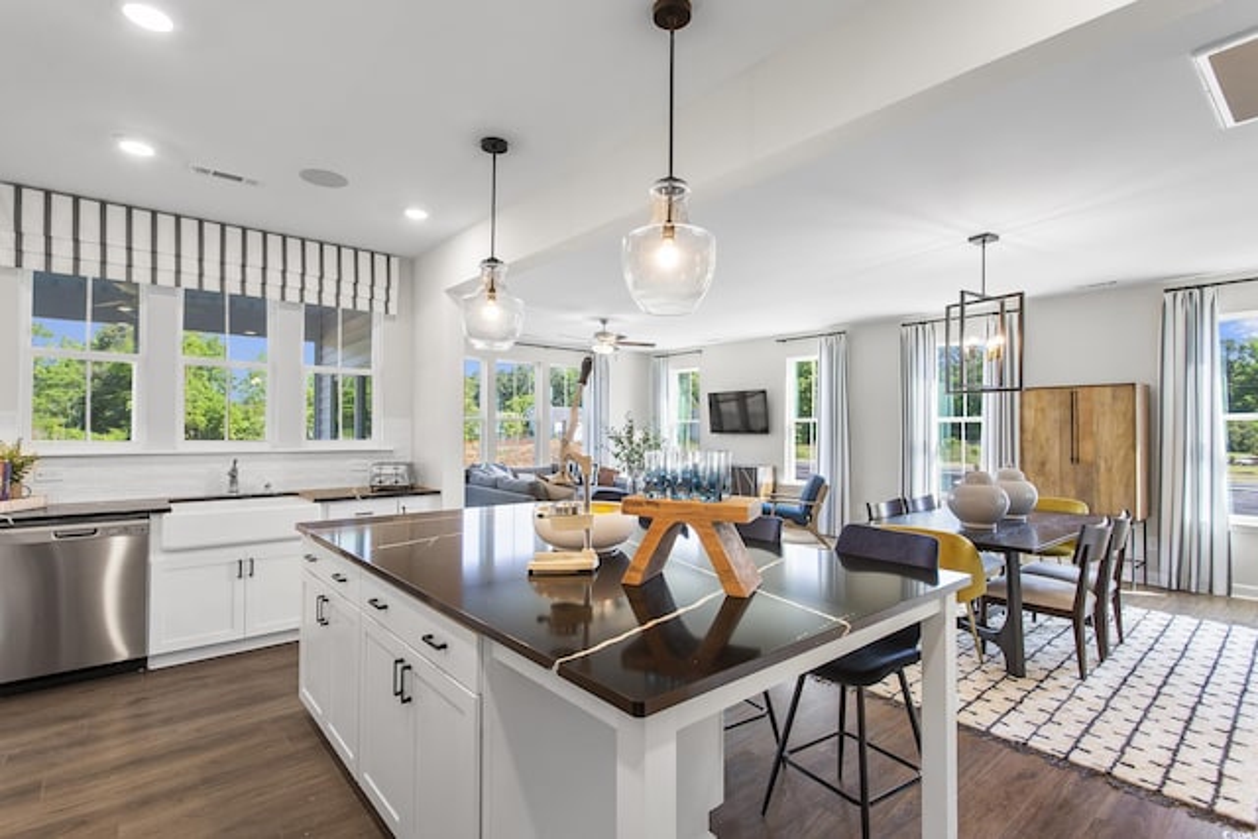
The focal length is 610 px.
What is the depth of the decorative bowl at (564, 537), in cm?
201.6
